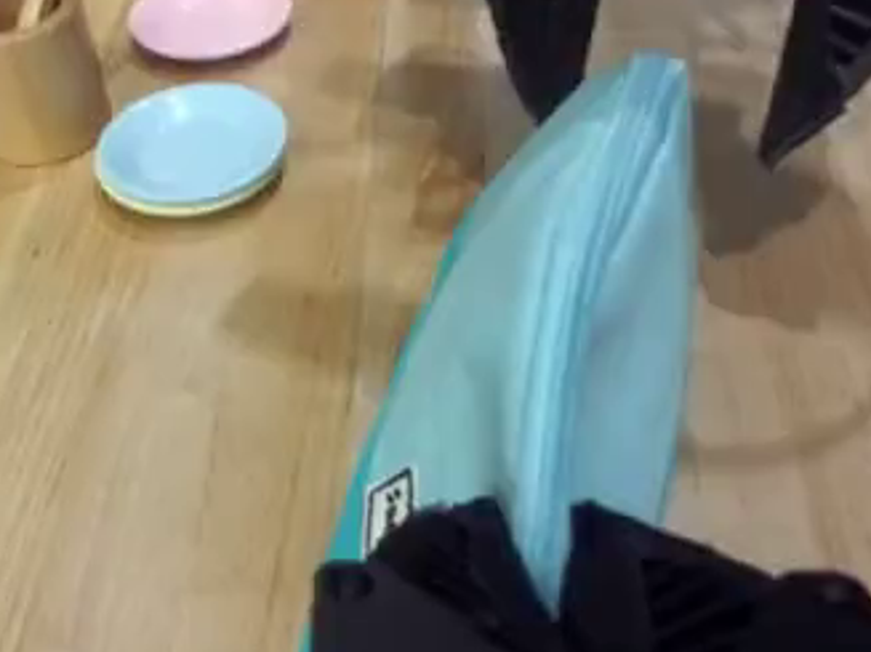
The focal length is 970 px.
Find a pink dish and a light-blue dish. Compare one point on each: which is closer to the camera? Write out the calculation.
Pink dish: pixel (211, 14), depth ≈ 47.5 cm
Light-blue dish: pixel (193, 139), depth ≈ 40.8 cm
Comparison: 40.8 < 47.5
Closer: light-blue dish
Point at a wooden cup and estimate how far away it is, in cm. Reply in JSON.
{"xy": [27, 70], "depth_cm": 38.7}
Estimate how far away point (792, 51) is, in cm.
29.5
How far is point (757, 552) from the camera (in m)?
0.281
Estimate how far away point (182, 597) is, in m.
0.286
